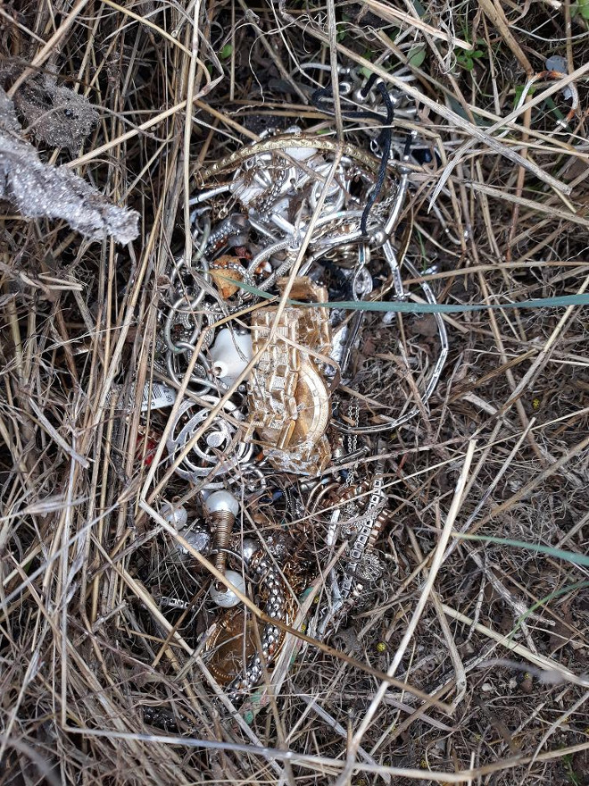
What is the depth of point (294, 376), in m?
0.242
